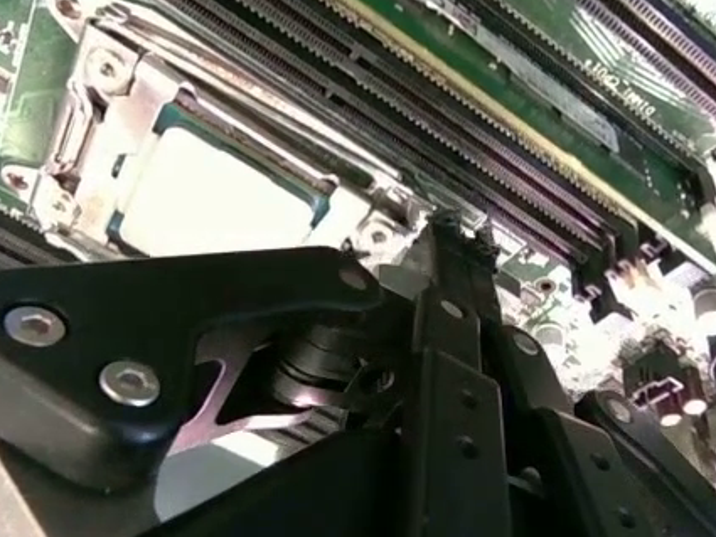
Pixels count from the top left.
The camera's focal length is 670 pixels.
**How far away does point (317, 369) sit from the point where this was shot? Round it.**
Looks like 11 centimeters.

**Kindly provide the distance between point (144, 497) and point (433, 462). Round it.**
About 3 centimeters, straight-line.

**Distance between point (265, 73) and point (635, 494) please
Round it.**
~11 centimeters

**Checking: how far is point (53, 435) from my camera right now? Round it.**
Depth: 7 centimeters.

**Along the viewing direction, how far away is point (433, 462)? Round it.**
The depth is 8 centimeters.

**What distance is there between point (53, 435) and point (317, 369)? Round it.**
About 5 centimeters apart.

